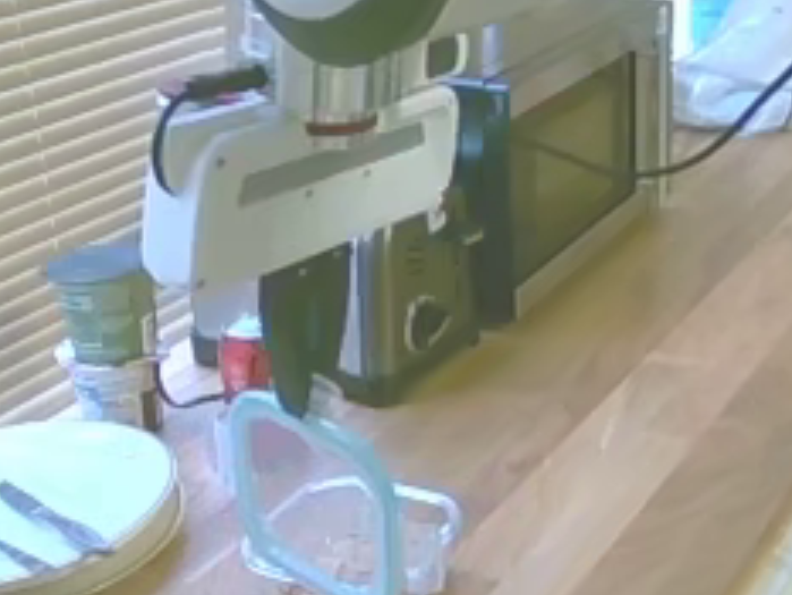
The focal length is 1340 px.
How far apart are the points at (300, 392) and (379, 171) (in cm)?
12.4
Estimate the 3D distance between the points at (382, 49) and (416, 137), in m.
0.222
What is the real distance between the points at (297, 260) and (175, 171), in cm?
9.7
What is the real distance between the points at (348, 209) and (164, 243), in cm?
11.0
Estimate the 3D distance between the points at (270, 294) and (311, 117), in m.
0.103
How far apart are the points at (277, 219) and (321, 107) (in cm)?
5.8
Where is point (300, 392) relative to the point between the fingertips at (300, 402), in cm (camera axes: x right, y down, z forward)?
0.2, -0.5, -1.8
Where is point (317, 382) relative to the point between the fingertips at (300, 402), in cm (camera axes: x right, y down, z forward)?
1.0, -1.1, -1.2
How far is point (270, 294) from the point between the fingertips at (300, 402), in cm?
7.2
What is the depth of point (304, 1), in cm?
47.5
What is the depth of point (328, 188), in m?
0.657
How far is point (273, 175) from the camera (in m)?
0.625
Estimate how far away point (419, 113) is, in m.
0.696
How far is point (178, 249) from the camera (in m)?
0.599
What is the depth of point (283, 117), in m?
0.616
